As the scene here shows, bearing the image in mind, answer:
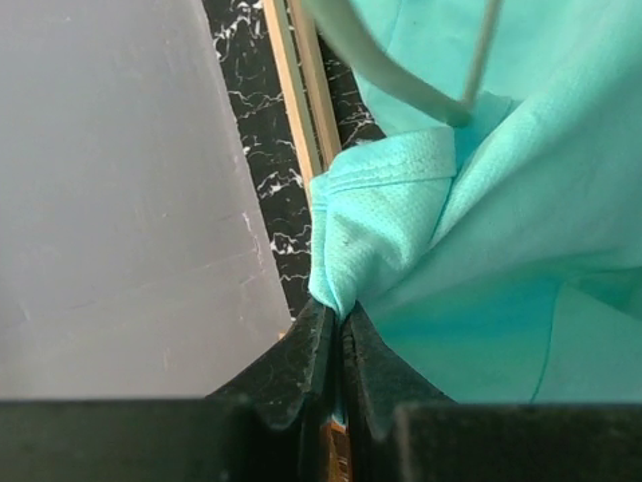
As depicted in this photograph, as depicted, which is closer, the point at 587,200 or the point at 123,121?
the point at 587,200

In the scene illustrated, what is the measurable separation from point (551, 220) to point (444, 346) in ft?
0.171

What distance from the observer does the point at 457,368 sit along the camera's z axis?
0.166 meters

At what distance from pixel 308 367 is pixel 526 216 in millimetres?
92

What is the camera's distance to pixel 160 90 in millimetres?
531

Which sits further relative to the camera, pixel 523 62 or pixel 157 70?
pixel 157 70

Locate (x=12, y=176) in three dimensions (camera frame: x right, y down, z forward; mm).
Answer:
(-262, -55, 458)

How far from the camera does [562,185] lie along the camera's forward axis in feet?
0.524

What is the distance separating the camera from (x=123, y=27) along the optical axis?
1.688ft

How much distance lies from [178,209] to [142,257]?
60 millimetres

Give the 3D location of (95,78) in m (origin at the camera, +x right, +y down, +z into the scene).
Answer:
(-0.210, -0.152, 0.499)

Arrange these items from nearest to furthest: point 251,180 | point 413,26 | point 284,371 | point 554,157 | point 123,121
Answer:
point 284,371 < point 554,157 < point 413,26 < point 123,121 < point 251,180

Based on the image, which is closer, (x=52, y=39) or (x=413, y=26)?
(x=413, y=26)

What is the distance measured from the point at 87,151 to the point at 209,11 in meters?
0.186

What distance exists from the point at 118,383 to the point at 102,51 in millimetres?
313

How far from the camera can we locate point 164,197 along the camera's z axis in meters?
0.531

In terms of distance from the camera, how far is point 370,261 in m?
0.130

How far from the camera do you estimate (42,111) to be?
0.473 meters

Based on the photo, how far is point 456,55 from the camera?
1.099ft

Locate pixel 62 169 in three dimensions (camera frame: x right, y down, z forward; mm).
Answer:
(-231, -64, 480)

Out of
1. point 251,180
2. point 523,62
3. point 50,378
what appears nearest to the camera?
point 523,62

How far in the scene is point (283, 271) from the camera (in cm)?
56.9

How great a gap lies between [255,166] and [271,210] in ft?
0.160
